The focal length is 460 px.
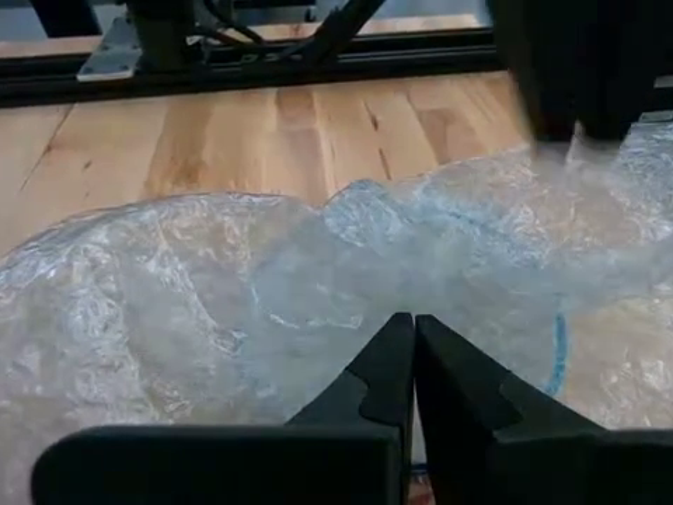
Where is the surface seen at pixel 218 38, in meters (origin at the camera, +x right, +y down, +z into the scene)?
(-0.119, -0.216, 0.470)

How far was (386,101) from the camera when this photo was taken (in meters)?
0.43

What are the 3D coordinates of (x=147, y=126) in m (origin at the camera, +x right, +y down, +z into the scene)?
(-0.161, -0.108, 0.406)

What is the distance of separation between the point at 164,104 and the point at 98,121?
0.06 m

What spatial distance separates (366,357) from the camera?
0.08 m

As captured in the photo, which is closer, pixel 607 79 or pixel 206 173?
pixel 607 79

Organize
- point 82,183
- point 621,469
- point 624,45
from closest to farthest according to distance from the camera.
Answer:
point 621,469
point 624,45
point 82,183

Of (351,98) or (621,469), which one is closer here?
(621,469)

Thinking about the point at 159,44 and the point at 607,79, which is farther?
the point at 159,44

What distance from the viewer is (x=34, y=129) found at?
16.04 inches

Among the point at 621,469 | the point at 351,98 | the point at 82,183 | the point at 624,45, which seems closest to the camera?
the point at 621,469

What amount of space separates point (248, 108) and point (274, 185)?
131 mm

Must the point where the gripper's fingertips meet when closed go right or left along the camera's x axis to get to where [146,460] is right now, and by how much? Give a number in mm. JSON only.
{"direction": "left", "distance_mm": 34}

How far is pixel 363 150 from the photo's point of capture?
0.37m

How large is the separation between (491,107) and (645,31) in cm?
36.7

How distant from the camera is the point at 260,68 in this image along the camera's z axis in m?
0.46

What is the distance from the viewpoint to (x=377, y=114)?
0.41 metres

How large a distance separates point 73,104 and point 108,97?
0.03 meters

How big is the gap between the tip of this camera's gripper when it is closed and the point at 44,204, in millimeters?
309

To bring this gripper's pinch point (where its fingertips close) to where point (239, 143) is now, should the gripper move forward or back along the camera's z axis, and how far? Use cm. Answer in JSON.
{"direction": "forward", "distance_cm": 27.1}

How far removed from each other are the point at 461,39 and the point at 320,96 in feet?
0.62

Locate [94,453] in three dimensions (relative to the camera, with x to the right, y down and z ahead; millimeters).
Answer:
(-18, 15, 36)

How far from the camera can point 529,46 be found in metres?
0.08

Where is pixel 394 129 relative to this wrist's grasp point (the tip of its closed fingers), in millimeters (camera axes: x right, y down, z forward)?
(31, -126, 281)

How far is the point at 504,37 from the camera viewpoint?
8.5 centimetres

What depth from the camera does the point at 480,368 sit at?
2.91 inches

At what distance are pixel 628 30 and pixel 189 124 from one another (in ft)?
1.27
